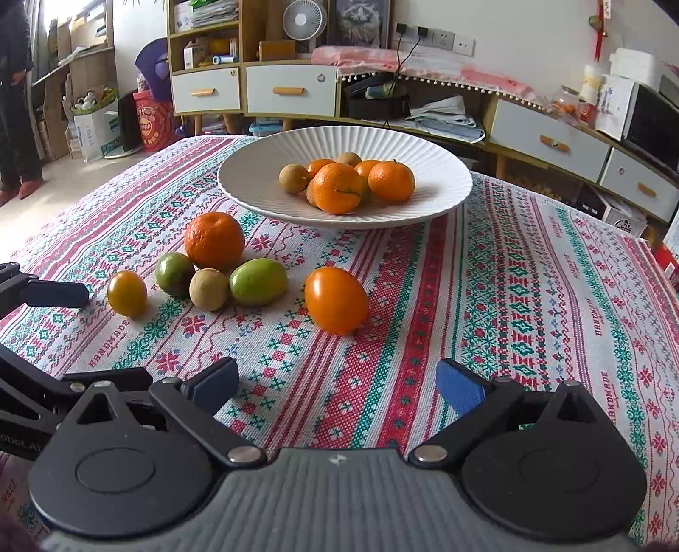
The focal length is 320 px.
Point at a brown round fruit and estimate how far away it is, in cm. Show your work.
Position in the image: (209, 289)
Opposite edges: (209, 268), (209, 312)
Apparent span = 312 - 268 = 44 px
Physical span ≈ 2.5 cm
Distance = focal length · physical span / apparent span = 320 · 2.5 / 44 = 18.2 cm
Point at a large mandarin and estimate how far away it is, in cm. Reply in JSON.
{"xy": [214, 241], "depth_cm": 18.5}
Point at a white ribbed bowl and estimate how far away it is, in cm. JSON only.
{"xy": [255, 187], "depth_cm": 24.3}
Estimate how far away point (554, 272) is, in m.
0.22
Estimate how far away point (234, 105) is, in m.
1.06
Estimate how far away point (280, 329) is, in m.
0.17
